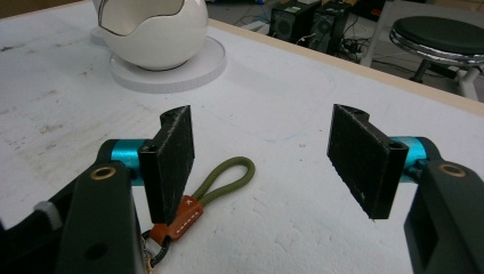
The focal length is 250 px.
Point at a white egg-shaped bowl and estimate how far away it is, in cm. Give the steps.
Position in the image: (166, 41)
Edge pixels: (116, 54), (207, 25)
Apparent size = sqrt((207 - 116)**2 + (54 - 25)**2) = 96 px
Actual size ~ 11.6 cm
Depth = focal length * actual size / apparent size = 250 * 11.6 / 96 = 30.2 cm
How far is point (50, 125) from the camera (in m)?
0.267
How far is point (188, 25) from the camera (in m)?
0.289
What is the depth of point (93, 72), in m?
0.349
